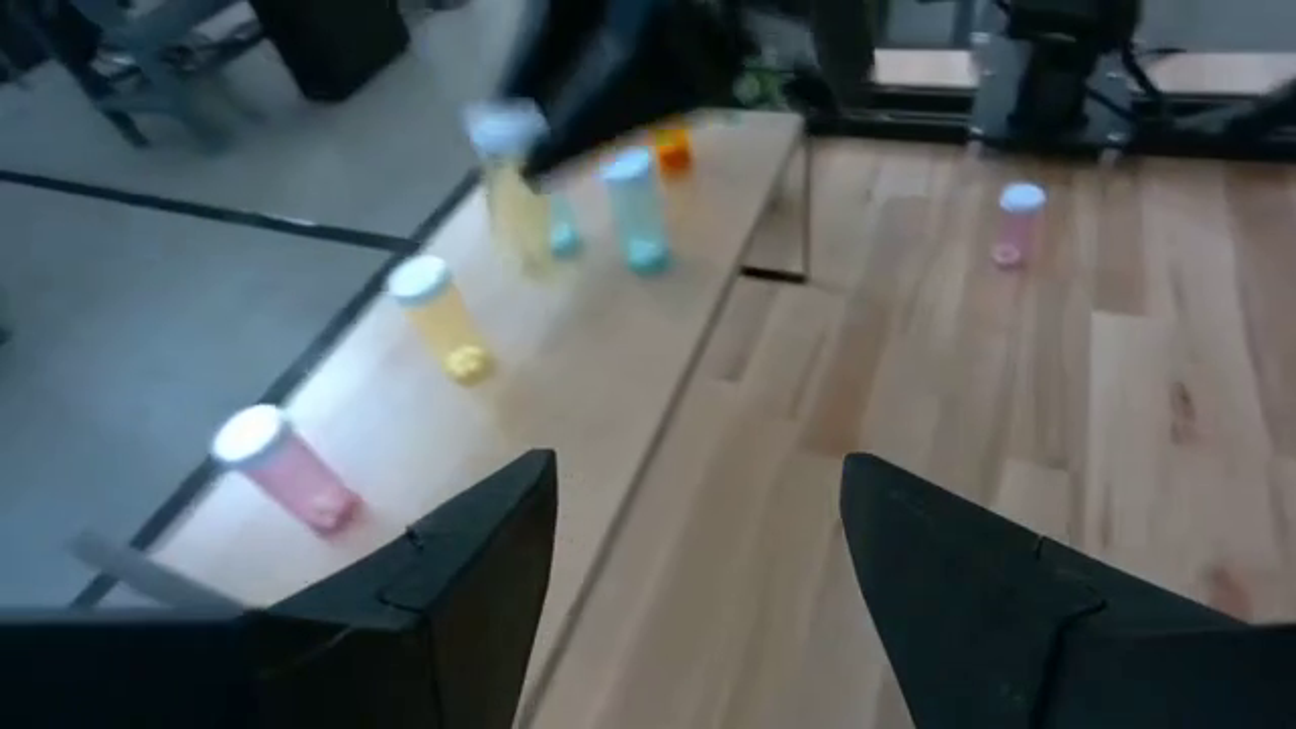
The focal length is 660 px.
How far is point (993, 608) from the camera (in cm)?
6.9
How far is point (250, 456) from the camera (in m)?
0.241
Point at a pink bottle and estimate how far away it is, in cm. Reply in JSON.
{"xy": [258, 446], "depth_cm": 24.2}
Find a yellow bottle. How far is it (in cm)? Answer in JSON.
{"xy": [420, 286], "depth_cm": 29.0}
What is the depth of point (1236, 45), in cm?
55.4
